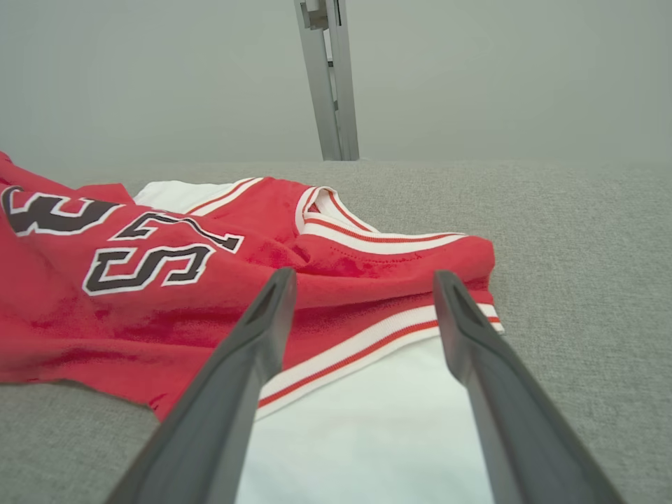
Estimate depth: the point at (362, 418).
A. 10 centimetres
B. 15 centimetres
Answer: B
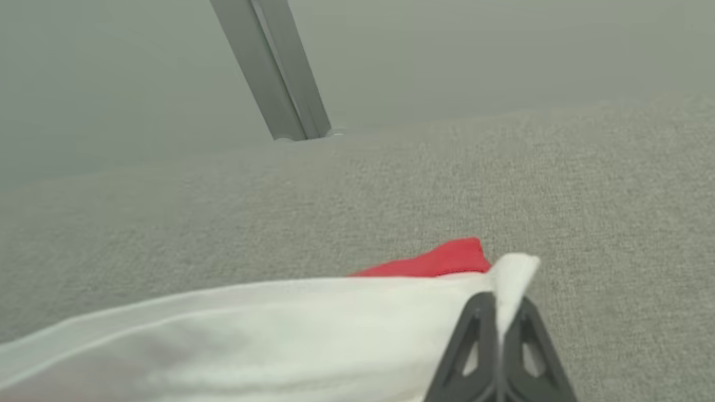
Estimate depth: the point at (225, 90).
A. 41 centimetres
B. 67 centimetres
Answer: B
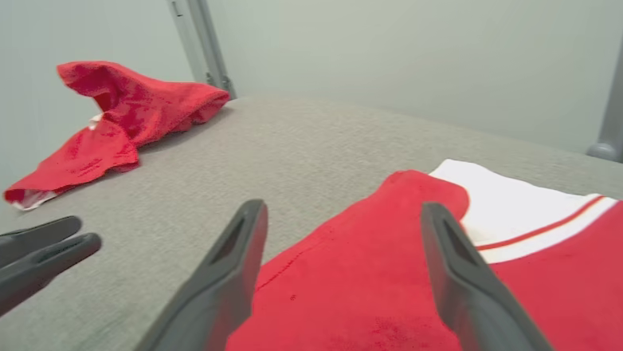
Estimate depth: the point at (471, 155).
A. 35 centimetres
B. 20 centimetres
Answer: A
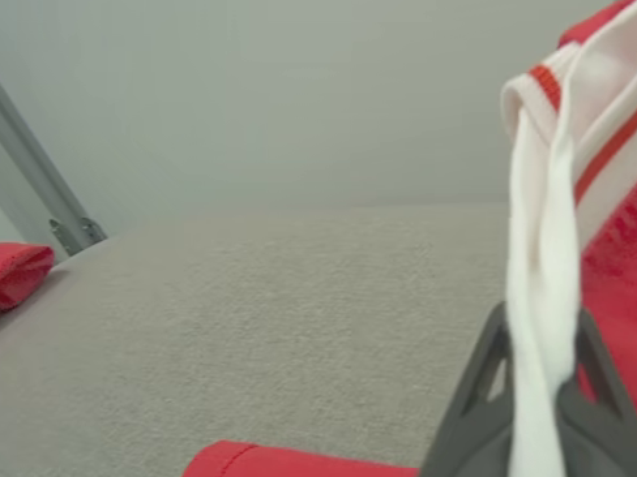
Estimate depth: the point at (334, 362).
A. 67 centimetres
B. 32 centimetres
Answer: B
